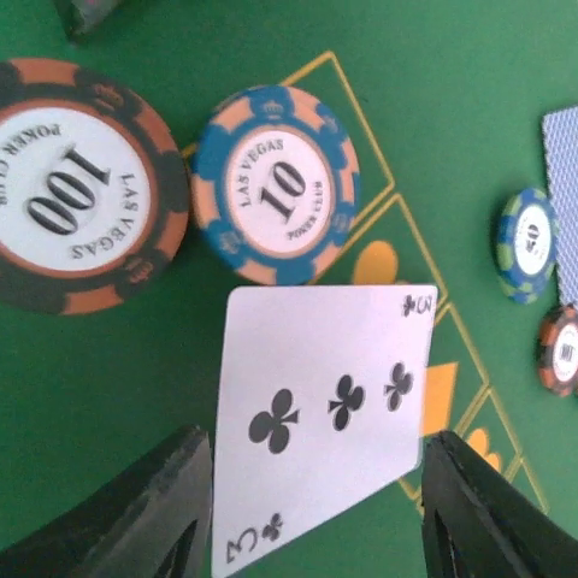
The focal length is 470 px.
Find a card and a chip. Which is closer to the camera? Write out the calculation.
Card: at (319, 416), depth ~ 12.6 cm
Chip: at (59, 205), depth ~ 7.4 cm
Comparison: 7.4 < 12.6
Closer to the camera: chip
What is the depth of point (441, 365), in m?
0.165
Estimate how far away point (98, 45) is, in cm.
9.1
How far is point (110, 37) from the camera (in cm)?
9.2
